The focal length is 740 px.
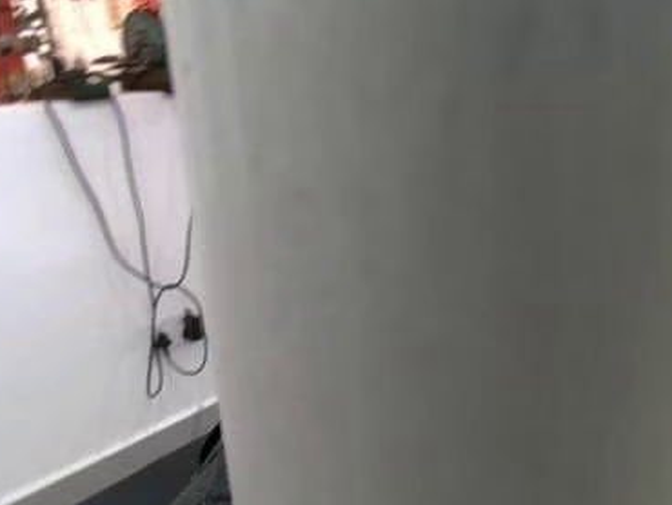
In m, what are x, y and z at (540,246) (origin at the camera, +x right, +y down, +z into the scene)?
(0.012, 0.000, 0.044)

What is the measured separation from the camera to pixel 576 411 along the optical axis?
0.047m

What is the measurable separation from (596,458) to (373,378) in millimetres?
16

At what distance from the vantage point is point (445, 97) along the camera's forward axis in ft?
0.143

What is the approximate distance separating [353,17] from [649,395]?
3.0cm

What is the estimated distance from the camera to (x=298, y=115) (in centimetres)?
4.7

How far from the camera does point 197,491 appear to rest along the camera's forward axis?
0.255 feet

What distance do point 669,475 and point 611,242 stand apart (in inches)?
0.71

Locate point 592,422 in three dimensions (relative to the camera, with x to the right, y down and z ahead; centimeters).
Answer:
(1.7, 1.1, 4.7)

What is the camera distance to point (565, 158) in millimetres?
43

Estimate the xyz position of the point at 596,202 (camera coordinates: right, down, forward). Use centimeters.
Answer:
(1.6, -0.3, 4.3)

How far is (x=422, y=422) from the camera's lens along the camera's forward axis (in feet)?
0.161

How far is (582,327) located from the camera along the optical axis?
0.149 feet

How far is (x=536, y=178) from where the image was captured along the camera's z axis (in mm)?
43

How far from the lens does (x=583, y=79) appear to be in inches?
1.65

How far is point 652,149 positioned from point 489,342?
1.5 centimetres
